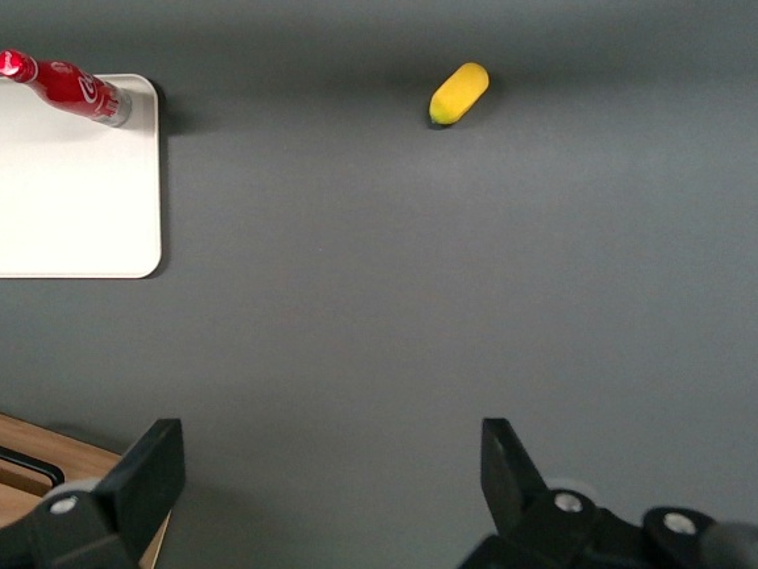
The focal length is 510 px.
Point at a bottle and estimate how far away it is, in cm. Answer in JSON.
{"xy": [67, 88], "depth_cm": 54.1}
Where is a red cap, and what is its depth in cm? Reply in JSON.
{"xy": [15, 65], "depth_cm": 48.0}
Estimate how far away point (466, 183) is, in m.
0.65
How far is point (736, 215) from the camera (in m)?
0.64
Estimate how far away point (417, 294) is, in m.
0.66
